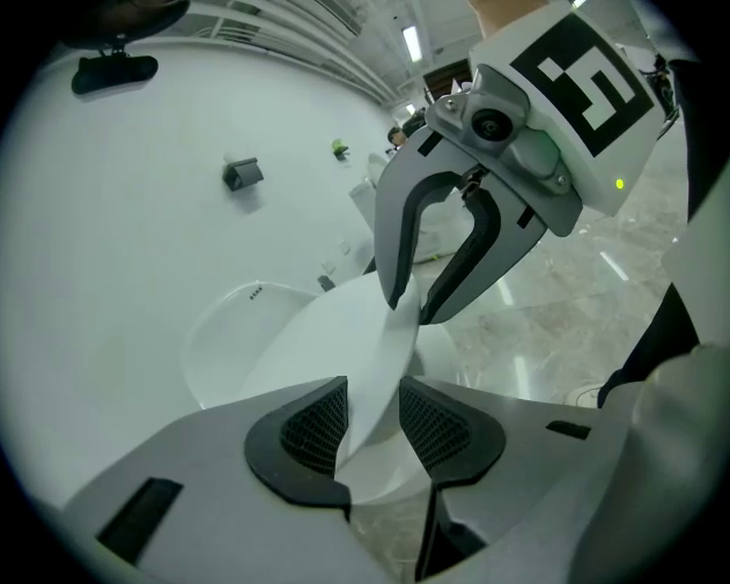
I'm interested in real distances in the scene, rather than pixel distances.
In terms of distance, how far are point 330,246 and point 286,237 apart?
13.35 inches

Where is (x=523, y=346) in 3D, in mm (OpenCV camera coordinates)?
(568, 196, 480)

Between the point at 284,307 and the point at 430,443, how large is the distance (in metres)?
0.501

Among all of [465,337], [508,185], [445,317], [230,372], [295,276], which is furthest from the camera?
[295,276]

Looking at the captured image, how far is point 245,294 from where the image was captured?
17.52 inches

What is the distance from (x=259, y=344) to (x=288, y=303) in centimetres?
14.2

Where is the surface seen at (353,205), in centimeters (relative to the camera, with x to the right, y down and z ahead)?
(-10.9, -80.4, 151.7)

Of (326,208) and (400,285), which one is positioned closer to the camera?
(400,285)

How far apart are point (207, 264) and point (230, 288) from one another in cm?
14.3

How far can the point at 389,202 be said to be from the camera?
0.316ft

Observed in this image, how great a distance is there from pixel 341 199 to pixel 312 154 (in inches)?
17.90

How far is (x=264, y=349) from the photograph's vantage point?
41.2cm

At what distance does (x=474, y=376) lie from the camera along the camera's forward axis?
518mm

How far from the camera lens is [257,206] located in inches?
31.34

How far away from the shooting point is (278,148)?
0.925m

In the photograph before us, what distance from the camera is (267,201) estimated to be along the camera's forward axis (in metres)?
0.848

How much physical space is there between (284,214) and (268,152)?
47.2 cm

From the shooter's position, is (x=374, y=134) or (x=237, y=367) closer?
(x=237, y=367)

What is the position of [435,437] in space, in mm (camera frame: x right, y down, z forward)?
(32, 68, 64)

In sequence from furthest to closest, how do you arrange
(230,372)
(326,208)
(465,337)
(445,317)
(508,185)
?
(326,208) > (465,337) > (230,372) > (445,317) > (508,185)

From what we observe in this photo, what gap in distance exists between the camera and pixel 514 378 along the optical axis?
432 mm

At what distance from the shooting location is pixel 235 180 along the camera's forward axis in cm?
65.5

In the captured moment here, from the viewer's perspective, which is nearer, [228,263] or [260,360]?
[260,360]
